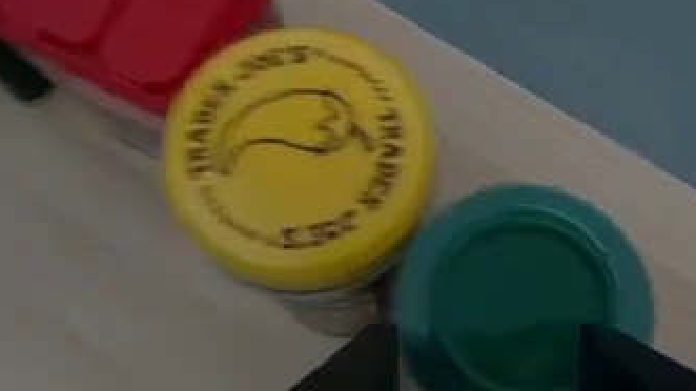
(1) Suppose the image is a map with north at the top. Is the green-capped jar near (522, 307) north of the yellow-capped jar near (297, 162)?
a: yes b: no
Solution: b
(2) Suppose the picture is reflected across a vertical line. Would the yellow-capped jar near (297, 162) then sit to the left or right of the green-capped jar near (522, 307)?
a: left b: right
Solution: b
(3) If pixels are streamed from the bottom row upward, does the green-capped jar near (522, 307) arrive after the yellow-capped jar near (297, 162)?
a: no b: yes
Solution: a
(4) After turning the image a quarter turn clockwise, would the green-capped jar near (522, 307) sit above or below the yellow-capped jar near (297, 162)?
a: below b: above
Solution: a
